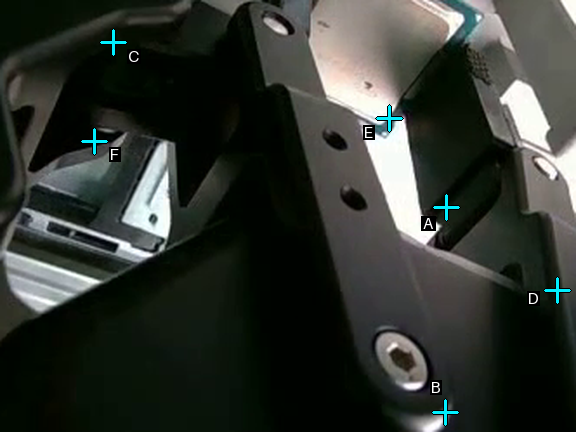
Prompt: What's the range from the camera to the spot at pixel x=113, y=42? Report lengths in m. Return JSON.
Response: {"result_m": 0.099}

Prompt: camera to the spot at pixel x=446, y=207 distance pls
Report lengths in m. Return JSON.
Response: {"result_m": 0.139}

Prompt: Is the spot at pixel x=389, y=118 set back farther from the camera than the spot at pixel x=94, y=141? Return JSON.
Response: {"result": true}

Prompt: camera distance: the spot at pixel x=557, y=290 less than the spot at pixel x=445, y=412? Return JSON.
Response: {"result": false}

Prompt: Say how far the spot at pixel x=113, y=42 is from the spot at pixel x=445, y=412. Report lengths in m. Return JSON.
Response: {"result_m": 0.068}

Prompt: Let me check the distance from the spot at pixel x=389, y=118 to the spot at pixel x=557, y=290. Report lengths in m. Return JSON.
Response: {"result_m": 0.080}

